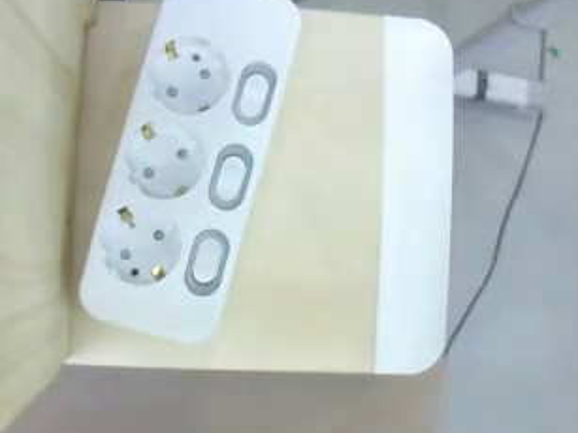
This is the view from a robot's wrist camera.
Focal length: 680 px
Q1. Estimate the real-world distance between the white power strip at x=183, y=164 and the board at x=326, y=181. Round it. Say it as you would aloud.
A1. nine centimetres

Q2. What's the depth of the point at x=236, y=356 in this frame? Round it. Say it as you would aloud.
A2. thirty-six centimetres

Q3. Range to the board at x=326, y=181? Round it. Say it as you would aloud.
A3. thirty-seven centimetres

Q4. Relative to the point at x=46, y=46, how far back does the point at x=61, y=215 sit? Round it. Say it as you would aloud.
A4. six centimetres

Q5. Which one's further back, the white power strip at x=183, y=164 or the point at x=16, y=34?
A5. the white power strip at x=183, y=164

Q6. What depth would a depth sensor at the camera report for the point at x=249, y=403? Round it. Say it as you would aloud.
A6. forty-one centimetres

